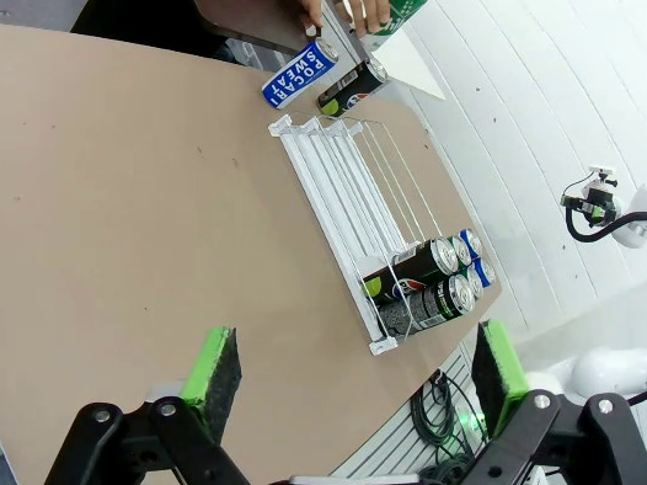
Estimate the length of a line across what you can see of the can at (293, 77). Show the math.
Physical size ≈ 13.8 cm
Endpoints: (268, 101), (331, 45)
Apparent size = √((331 - 268)² + (101 - 45)²) = 84 px
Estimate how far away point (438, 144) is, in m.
2.140
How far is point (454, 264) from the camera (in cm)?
57.7
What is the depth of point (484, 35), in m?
1.932
